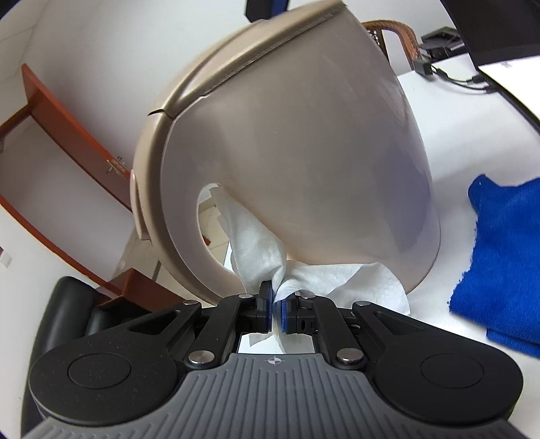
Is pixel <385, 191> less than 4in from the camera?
no

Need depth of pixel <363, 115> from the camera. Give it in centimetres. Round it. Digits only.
11

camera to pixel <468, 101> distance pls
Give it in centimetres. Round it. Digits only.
30

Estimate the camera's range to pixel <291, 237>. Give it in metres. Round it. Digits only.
0.15

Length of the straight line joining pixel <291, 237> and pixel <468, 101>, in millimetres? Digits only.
431

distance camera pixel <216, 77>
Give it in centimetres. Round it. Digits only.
10

